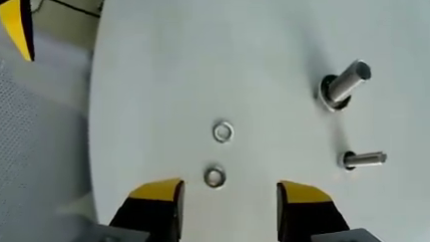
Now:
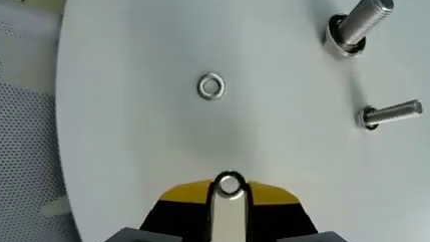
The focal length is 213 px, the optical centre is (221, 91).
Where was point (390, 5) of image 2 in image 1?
[368, 77]
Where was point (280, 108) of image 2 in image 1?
[276, 152]
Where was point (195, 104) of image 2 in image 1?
[210, 146]
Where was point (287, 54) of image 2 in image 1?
[285, 108]
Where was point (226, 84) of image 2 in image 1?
[234, 131]
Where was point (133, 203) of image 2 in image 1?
hidden
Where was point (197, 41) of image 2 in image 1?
[214, 94]
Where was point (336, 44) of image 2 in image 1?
[324, 102]
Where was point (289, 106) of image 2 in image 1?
[283, 150]
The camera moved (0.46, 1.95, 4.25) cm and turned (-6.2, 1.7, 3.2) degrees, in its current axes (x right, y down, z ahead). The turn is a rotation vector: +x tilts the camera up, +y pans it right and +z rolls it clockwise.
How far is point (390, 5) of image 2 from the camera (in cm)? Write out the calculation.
Match in image 1: (368, 77)
Lens distortion: too large to triangulate
Estimated depth ≈ 9.0 cm
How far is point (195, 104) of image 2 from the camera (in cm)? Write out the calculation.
Match in image 1: (210, 146)
Lens distortion: small
Corrected for the turn = (210, 146) rotated by (6.2, -1.7, -3.2) degrees = (206, 123)
Shift in y = 123 - 104 = 19 px
Pixels from centre = 123 - 91 = 32 px
Depth = (focal length * move down - pixels from centre * move ahead) / shift = (213 * 1.95 - 32 * 4.25) / 19 = (415.35 - 136) / 19 = 279.35 / 19 = 14.7 cm
